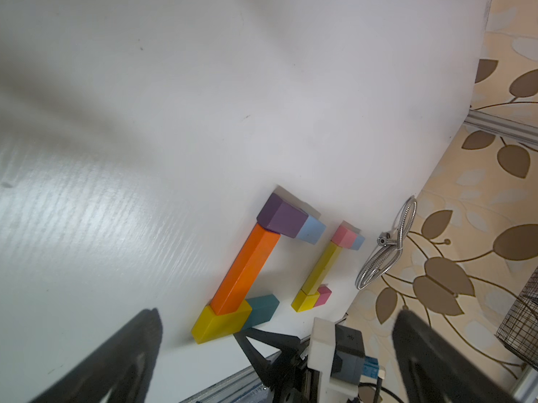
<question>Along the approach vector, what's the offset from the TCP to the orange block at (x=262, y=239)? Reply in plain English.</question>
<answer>Only counting the approach direction, the orange block at (x=262, y=239) is forward of the fingertip plane by 11.9 centimetres.</answer>
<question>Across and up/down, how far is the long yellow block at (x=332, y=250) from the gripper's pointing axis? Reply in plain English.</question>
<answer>Aligning the claw with the long yellow block at (x=332, y=250) in the gripper frame takes 8.6 centimetres right and 17.0 centimetres down.</answer>
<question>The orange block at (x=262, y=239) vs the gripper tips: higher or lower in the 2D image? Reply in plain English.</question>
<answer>In the 2D image, the orange block at (x=262, y=239) appears higher than the gripper tips.</answer>
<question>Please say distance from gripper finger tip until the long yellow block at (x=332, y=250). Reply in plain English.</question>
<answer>The separation between the fingertips and the long yellow block at (x=332, y=250) measures 30.2 centimetres.</answer>
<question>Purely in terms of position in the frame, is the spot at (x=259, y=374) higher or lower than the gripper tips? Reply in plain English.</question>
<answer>In the frame, the spot at (x=259, y=374) appears lower than the gripper tips.</answer>
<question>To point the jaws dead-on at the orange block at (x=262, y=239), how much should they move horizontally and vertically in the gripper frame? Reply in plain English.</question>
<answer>The in-plane displacement from the gripper axis to the orange block at (x=262, y=239) amounts to 1.4 centimetres left and 5.7 centimetres down.</answer>
